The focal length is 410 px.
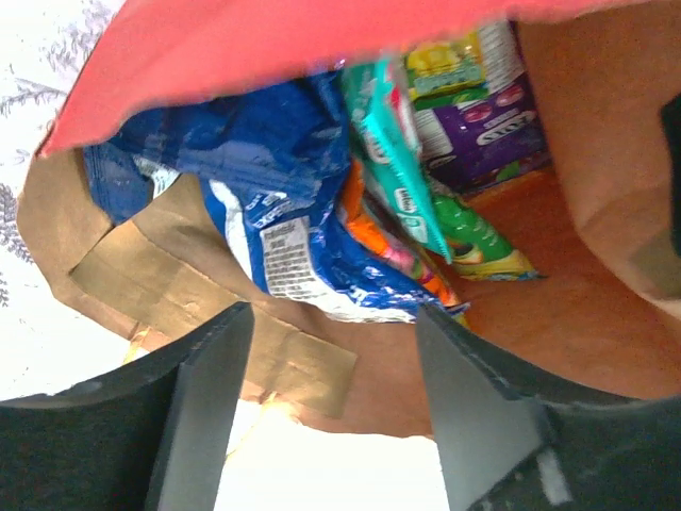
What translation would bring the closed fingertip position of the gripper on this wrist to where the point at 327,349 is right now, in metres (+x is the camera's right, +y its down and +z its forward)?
(-0.005, 0.031, 0.082)

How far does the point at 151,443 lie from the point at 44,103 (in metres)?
0.192

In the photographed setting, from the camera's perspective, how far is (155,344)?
0.690 feet

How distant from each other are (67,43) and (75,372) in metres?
0.160

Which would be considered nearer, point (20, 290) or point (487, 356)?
point (487, 356)

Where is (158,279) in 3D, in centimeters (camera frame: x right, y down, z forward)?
(-9.0, 0.9, 20.1)

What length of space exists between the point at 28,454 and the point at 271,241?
133mm

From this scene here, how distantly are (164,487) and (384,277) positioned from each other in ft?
0.412

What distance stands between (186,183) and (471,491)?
174 mm

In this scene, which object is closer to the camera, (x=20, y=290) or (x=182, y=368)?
(x=182, y=368)

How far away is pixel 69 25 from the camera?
200 millimetres

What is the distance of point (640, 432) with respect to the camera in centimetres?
4.5

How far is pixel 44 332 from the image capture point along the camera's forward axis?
7.46 inches

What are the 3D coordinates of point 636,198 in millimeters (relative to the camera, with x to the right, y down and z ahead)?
(130, -28, 181)

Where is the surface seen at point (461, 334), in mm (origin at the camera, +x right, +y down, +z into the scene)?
(32, 20, 113)

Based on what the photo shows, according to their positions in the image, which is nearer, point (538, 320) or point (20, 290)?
point (20, 290)

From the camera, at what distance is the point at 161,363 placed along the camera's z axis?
0.298 feet

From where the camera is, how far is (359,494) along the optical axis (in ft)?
1.072

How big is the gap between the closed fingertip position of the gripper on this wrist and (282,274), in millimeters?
42

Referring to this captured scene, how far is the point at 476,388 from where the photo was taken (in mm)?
89

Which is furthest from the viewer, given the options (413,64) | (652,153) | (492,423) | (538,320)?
(413,64)

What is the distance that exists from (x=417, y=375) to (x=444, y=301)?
0.142 ft

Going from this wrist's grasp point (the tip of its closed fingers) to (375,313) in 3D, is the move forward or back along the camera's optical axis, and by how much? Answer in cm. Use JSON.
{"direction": "forward", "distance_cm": 4.4}

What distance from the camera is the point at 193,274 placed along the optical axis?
8.18 inches

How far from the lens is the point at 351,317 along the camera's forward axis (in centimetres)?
19.9

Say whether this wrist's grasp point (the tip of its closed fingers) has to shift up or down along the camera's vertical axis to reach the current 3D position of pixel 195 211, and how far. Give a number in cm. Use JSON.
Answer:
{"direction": "up", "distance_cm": 4.3}

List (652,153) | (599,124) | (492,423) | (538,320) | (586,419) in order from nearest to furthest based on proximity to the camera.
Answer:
(586,419) < (492,423) < (652,153) < (599,124) < (538,320)
